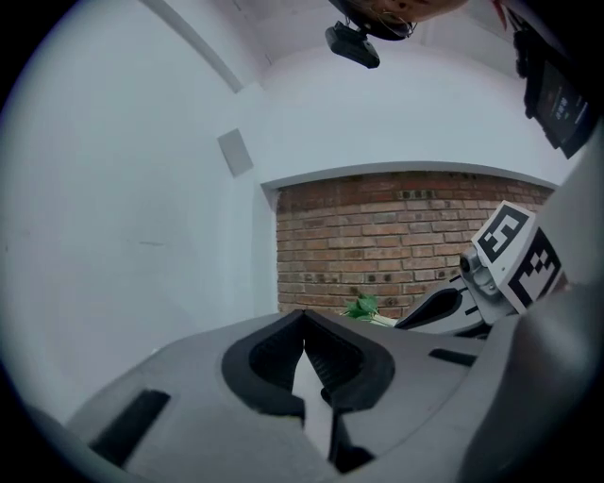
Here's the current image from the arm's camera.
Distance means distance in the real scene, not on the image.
Operator: Give me the direct distance from the point at <294, 174> to the point at <350, 114>.
Robot: Straight line: 18.5 inches.
Operator: Please determine how far apart the point at <317, 234> and the point at <198, 246> are.
Robot: Around 22.5 inches, point to point.
Operator: Depth estimate for the point at <198, 246>, please.
Robot: Roughly 20.5 inches.
Operator: In three-dimensional space, how far apart are the point at <424, 192> and the point at <360, 155>?
Robot: Around 15.6 inches.
Operator: Where along the depth axis is the point at <317, 234>, counting from the camera?
Robot: Its depth is about 29.8 inches.
Operator: What's the distance to the point at <329, 111> from the camera position?
Robot: The depth is 25.0 inches.
